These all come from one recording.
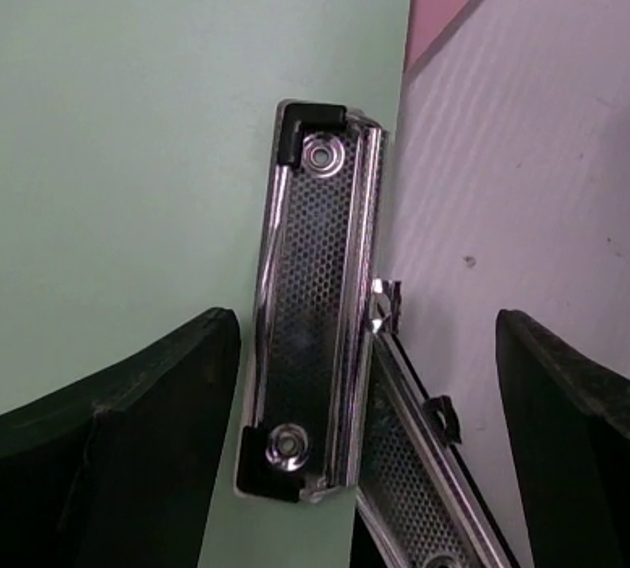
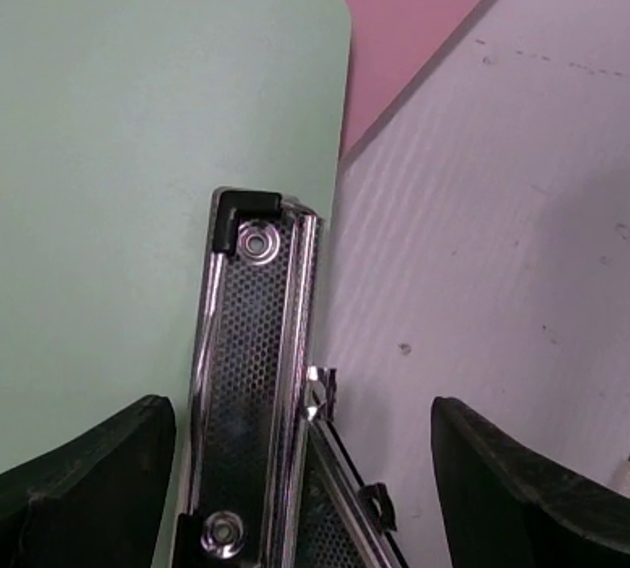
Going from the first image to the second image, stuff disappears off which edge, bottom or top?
Bottom
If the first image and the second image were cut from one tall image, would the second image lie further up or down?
Up
